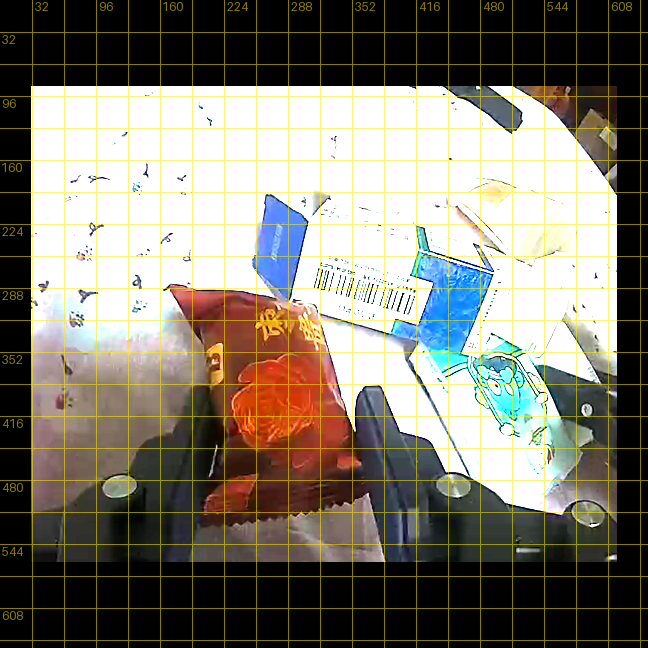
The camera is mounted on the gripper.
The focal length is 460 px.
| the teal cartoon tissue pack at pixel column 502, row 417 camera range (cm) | 16.1 |
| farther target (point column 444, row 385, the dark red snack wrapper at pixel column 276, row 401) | point column 444, row 385 |
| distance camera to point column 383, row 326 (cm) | 16.8 |
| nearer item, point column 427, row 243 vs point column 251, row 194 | point column 427, row 243 |
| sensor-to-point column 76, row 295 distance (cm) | 14.3 |
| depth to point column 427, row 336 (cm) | 16.8 |
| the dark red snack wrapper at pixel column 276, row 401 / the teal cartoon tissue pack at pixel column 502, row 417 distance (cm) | 9.7 |
